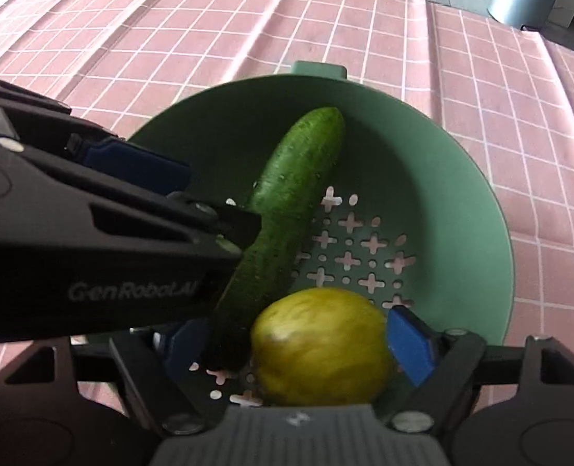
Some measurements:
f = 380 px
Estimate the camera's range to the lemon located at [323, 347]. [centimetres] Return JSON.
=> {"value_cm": 13.3}
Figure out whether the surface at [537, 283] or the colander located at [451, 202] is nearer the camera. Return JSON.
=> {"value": "colander located at [451, 202]"}
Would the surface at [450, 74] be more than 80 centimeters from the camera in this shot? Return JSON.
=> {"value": false}
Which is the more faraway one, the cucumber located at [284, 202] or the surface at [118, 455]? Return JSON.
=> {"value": "cucumber located at [284, 202]"}
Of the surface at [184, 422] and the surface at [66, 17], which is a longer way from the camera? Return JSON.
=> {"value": "surface at [66, 17]"}
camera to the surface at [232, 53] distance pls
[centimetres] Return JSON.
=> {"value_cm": 34.5}
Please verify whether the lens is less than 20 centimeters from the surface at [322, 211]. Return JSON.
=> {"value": false}
